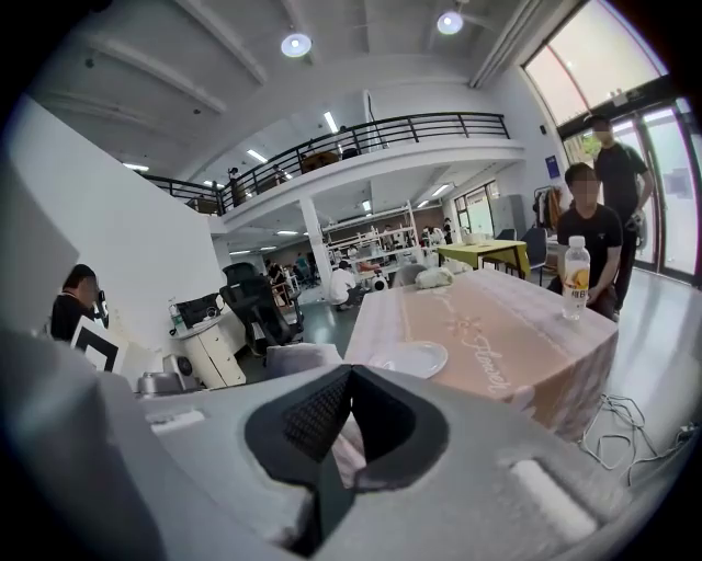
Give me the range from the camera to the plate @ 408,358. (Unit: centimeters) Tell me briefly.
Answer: Depth: 32 centimetres.
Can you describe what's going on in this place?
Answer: This is a bright, high-ceilinged workspace with an upper balcony, seen through a wide fisheye lens with a gripper in the foreground. A cloth-covered table stands in front, with two people in dark clothes near the glass doors on the right and another person at the left. Farther back, more people are among desks, chairs and white frames.
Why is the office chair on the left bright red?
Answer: It isn't red; the chair is black.
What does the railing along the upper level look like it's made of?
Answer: It looks like it's made of dark metal bars.
